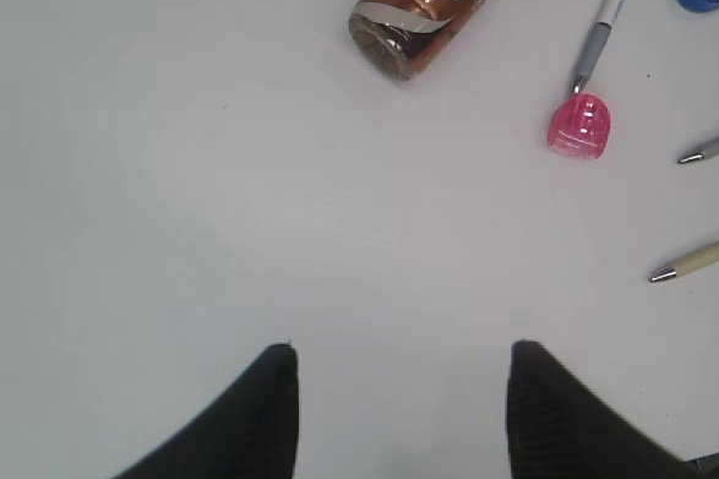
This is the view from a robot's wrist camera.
Q: Which direction should the gripper move sideways to line up with the grey pen seen at (x=597, y=45)? Return JSON.
A: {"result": "right"}
Q: Hey, if I nudge the gripper 0.4m forward, are the fingertips going to end up short of the grey pen seen at (x=597, y=45)? Return JSON.
A: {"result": false}
